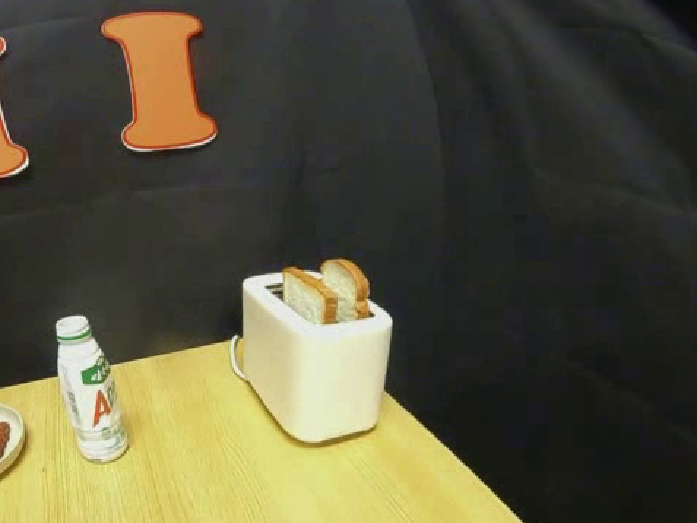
Tell me the distance from the viewpoint to the spot at pixel [47, 82]. Answer: The distance between the lens and the spot at pixel [47, 82] is 607mm.
Can you measure the spot at pixel [47, 82] to the spot at pixel [371, 355]? Answer: The distance from the spot at pixel [47, 82] to the spot at pixel [371, 355] is 666mm.
Estimate how far from the lens the spot at pixel [256, 189] is. Answer: The camera is separated from the spot at pixel [256, 189] by 826mm.
Depth of the spot at pixel [374, 123] from the viewer? Answer: The image puts the spot at pixel [374, 123] at a depth of 913mm.
Which is the more faraway one, the spot at pixel [146, 235] or the spot at pixel [88, 493]? Answer: Between the spot at pixel [146, 235] and the spot at pixel [88, 493], the one lying at greater depth is the spot at pixel [146, 235].
What depth would a depth sensor at the camera report for the spot at pixel [371, 355]? Answer: The spot at pixel [371, 355] has a depth from the camera of 498mm.
What distance is the spot at pixel [411, 113] from the camera at? Answer: The range from the camera to the spot at pixel [411, 113] is 947mm.
In three-dimensional space, how far apart are the spot at pixel [374, 123] and the spot at pixel [88, 493]? Answer: Between the spot at pixel [374, 123] and the spot at pixel [88, 493], the distance is 863mm.
